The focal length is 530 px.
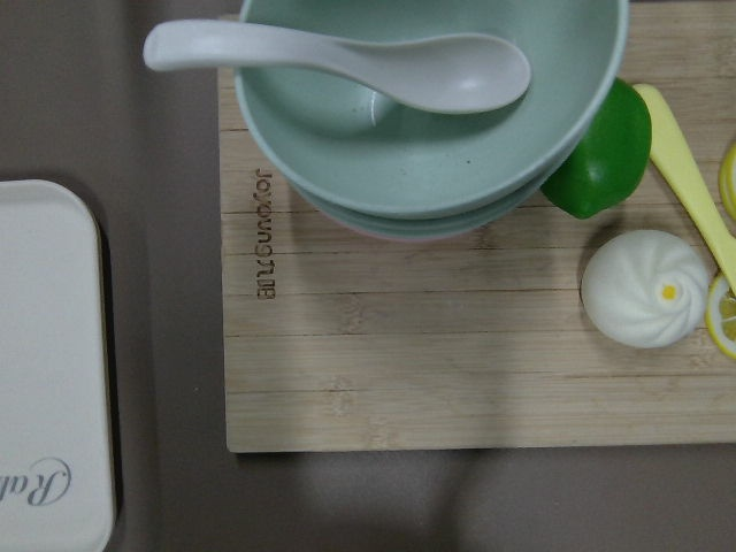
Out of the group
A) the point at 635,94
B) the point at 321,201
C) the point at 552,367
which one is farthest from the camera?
the point at 552,367

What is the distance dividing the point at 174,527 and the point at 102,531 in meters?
0.04

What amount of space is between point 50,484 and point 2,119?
215mm

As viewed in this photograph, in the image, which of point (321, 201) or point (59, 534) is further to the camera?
point (59, 534)

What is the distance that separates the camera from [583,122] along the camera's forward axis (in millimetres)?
165

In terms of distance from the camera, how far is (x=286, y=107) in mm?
214

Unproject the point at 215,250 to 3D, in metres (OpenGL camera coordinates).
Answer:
(-0.088, 0.014, -0.306)

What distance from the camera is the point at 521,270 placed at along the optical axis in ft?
0.94

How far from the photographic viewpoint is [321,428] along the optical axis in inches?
11.38

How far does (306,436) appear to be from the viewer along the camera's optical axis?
289 mm

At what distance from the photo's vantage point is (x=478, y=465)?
30.4cm

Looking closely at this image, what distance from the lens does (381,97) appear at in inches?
9.26

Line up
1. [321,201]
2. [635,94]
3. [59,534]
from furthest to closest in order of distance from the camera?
1. [59,534]
2. [635,94]
3. [321,201]

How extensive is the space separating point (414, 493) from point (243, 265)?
162mm

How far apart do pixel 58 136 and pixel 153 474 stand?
0.668 ft

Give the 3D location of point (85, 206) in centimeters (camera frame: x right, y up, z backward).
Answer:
(-16.3, 3.9, -30.4)

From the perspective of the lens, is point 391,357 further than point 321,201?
Yes

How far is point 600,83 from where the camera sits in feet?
0.55

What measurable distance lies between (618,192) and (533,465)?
6.28 inches

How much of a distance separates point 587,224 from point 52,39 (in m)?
0.32

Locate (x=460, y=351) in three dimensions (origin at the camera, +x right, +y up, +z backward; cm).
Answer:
(4.9, -4.2, -28.7)

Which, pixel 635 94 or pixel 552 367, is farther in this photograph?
pixel 552 367

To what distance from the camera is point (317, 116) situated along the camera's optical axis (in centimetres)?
22.6
